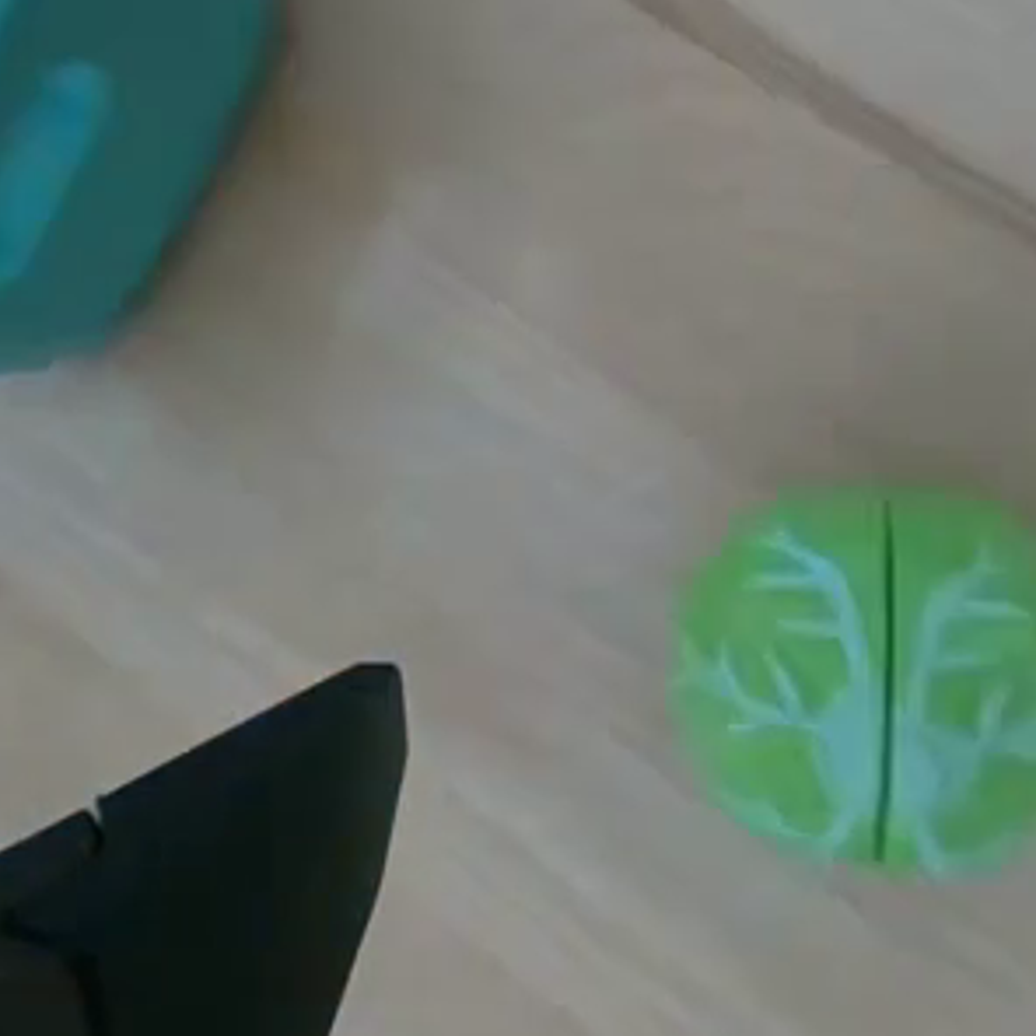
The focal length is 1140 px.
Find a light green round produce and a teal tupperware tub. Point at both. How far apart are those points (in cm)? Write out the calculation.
Light green round produce: pixel (887, 635), depth ≈ 11.7 cm
Teal tupperware tub: pixel (40, 43), depth ≈ 12.7 cm
Gap across the image ≈ 11.5 cm
Depth gap = 12.7 − 11.7 = 1.0 cm
Straight-line distance = √(gap across the image² + depth gap²) = √(11.5² + 1.0²) = 11.5 cm
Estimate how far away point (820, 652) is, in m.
0.119
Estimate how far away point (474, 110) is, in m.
0.164
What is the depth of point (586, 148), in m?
0.160
